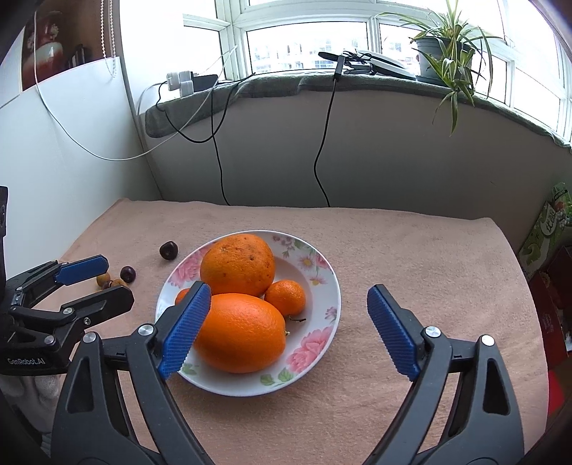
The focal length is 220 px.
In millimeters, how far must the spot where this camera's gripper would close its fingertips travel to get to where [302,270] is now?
93

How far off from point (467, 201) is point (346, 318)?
440 mm

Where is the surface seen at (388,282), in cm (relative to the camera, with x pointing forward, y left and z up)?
(21.6, -11.0, -6.1)

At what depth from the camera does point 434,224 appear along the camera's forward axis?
273 millimetres

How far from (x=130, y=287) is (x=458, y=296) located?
1.356 ft

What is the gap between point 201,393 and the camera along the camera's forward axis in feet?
0.457

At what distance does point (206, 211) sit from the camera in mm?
362

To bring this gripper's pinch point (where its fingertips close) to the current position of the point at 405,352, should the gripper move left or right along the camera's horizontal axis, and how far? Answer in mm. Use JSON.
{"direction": "right", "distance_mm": 44}

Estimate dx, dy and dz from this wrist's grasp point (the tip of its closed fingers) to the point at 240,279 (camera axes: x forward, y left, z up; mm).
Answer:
(49, 41, -9)

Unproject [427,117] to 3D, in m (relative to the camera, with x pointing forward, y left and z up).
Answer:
(0.315, -0.264, 0.204)

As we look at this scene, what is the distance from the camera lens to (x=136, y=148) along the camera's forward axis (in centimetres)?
49.3

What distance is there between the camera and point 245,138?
42.8 centimetres

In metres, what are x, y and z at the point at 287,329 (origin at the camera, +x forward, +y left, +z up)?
(0.180, 0.000, -0.092)

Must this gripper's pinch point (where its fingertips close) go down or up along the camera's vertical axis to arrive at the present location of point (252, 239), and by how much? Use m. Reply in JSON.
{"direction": "up", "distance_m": 0.024}

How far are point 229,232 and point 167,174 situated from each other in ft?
1.262

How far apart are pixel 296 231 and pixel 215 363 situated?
20.2cm

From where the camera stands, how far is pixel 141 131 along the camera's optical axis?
0.478 metres

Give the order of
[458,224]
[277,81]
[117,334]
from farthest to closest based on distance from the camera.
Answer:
[277,81], [458,224], [117,334]

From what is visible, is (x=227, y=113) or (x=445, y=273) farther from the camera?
(x=227, y=113)

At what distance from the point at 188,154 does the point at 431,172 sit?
55.7cm

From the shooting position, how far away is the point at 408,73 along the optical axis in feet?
1.536

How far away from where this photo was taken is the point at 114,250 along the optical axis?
0.306m

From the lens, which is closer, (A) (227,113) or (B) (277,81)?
(B) (277,81)

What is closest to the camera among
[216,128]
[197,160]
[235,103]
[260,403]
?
[260,403]

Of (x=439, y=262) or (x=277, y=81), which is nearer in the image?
(x=439, y=262)

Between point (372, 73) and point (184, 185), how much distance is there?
603 mm

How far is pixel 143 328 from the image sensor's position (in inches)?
2.63
